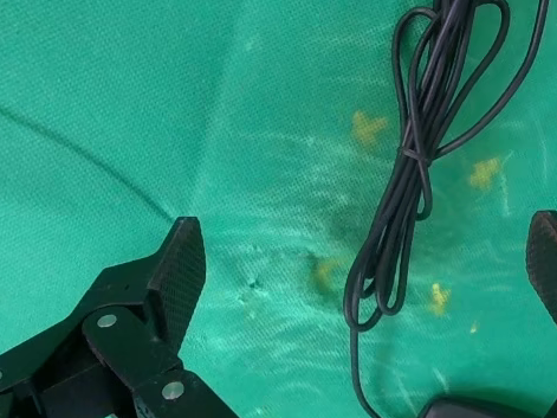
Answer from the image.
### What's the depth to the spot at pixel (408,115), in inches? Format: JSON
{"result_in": 7.4}

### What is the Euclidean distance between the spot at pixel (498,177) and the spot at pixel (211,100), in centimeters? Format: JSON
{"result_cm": 12.3}

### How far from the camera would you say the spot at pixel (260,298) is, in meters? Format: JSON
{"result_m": 0.209}

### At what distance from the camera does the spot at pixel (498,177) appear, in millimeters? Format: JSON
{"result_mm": 212}

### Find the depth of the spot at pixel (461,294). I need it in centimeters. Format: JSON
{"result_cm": 22.6}

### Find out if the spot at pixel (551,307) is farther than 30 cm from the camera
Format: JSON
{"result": false}

